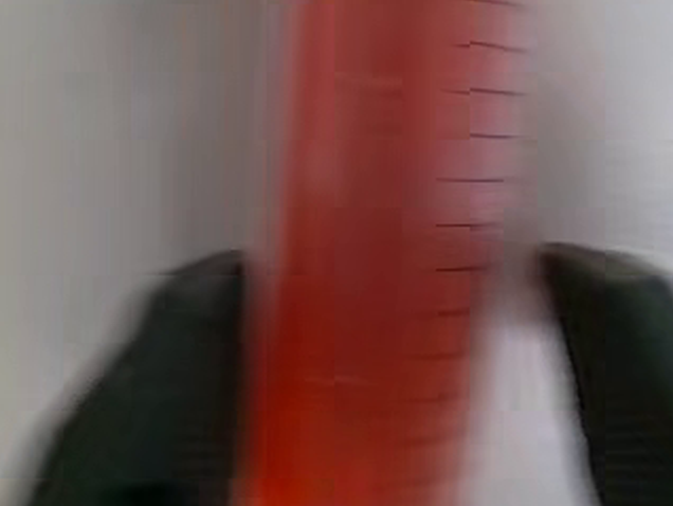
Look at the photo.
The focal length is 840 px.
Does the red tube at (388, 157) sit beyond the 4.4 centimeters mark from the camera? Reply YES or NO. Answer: YES
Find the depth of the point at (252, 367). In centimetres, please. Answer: 10
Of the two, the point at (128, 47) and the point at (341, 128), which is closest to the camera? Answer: point at (341, 128)
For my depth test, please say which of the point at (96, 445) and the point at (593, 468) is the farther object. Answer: point at (593, 468)
